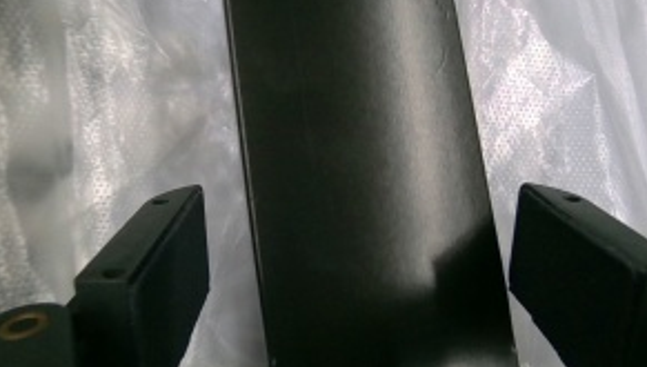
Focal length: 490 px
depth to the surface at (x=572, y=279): 7.8 cm
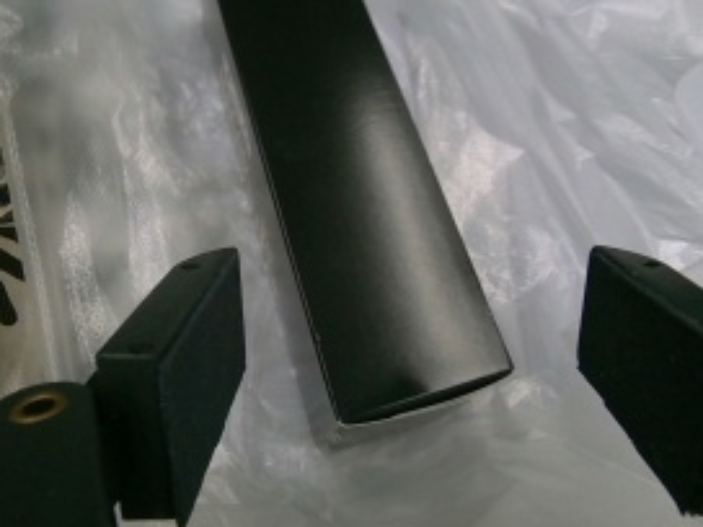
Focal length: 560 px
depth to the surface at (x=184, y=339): 7.3 cm
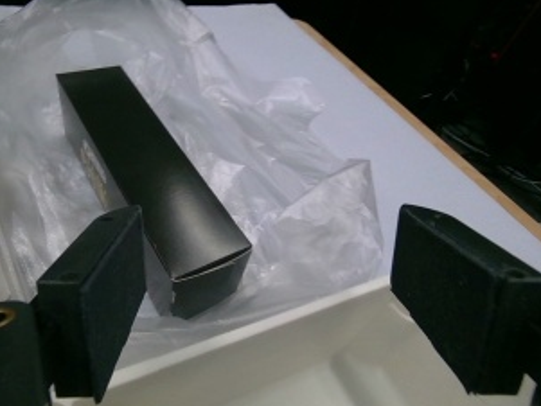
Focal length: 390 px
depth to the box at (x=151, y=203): 20.8 cm
